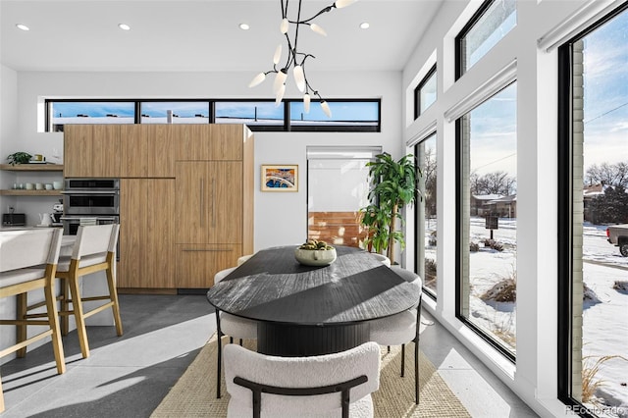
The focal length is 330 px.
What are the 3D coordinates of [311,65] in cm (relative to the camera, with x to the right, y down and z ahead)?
(-4, -211, 487)

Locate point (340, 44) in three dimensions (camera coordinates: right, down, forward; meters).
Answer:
(0.34, -2.09, 4.22)

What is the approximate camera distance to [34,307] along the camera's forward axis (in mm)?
2598

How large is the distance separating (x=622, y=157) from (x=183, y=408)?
8.49 feet

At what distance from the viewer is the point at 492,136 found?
8.82 ft

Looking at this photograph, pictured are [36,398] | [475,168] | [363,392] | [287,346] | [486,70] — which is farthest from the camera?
[475,168]

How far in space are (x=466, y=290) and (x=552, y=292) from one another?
1344 millimetres

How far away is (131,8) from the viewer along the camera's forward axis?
3.48m

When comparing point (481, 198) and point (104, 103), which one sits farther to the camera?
point (104, 103)

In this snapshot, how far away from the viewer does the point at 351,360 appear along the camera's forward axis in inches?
40.8

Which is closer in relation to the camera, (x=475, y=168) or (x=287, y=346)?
(x=287, y=346)

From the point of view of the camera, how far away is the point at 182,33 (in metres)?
3.96

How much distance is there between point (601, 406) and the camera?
65.0 inches

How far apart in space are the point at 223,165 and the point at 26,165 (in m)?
2.93

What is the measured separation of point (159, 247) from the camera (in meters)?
4.42

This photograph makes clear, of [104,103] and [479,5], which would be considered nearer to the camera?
[479,5]

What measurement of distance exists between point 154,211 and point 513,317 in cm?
418

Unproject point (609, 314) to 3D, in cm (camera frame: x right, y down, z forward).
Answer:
(141, 50, 159)

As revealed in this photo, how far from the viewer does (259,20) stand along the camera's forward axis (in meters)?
3.70

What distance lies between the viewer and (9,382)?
7.20 ft

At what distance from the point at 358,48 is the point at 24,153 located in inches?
197

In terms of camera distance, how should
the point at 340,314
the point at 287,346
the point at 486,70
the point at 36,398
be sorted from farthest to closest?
the point at 486,70, the point at 36,398, the point at 287,346, the point at 340,314

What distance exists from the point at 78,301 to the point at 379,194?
352 centimetres
